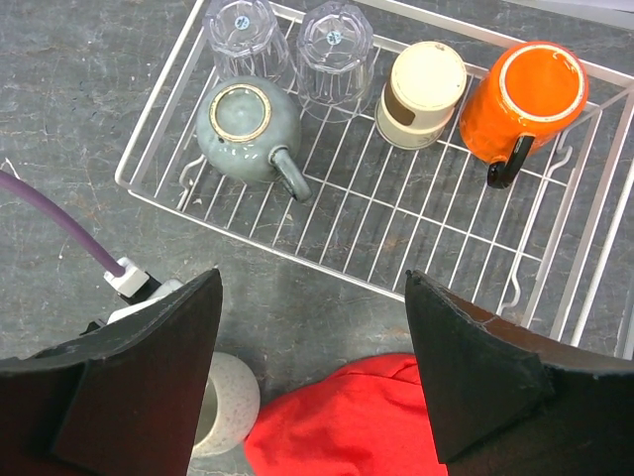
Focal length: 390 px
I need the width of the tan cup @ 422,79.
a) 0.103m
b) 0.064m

b

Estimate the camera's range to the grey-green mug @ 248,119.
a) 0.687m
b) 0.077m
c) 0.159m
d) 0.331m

d

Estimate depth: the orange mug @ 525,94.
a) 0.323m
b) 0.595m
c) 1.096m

a

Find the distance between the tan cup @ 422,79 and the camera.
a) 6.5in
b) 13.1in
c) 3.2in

b

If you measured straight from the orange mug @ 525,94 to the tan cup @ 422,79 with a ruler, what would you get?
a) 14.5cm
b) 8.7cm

b

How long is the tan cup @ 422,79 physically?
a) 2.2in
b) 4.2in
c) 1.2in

b

